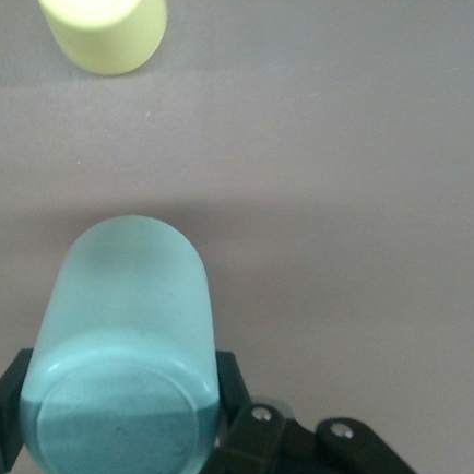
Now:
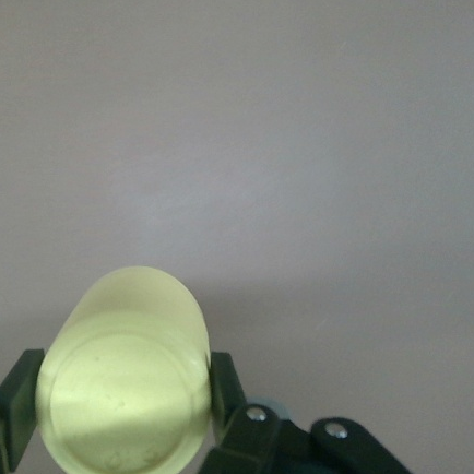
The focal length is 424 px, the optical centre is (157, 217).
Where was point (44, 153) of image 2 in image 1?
out of view
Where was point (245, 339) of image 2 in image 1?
[53, 118]
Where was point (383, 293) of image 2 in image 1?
[231, 77]
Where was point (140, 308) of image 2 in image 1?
moved
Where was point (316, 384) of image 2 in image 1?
[133, 182]
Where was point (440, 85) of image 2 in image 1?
out of view
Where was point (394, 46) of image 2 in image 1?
out of view
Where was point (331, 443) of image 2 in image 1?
on the gripper
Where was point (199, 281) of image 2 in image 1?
[0, 36]
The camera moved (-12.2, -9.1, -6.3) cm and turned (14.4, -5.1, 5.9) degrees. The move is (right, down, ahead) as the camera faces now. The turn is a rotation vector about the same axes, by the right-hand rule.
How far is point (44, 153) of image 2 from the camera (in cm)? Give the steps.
Match in image 1: out of view, so can't triangulate
Depth by eye ≈ 38.7 cm
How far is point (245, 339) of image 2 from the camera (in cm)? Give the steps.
Match in image 1: (53, 118)
Lens distortion: small
With the camera's turn undone = (53, 118) rotated by (-14.4, 5.1, -5.9) degrees = (90, 236)
Disparity in x = 90 - 245 = -155 px
Pixels from centre = 90 - 157 = -67 px
Depth = (focal length * move right - pixels from centre * move ahead) / disparity = (424 * (-12.2) - (-67) * (-6.3)) / (-155) = (-5172.8 - 422.1) / (-155) = -5594.9 / (-155) = 36.1 cm
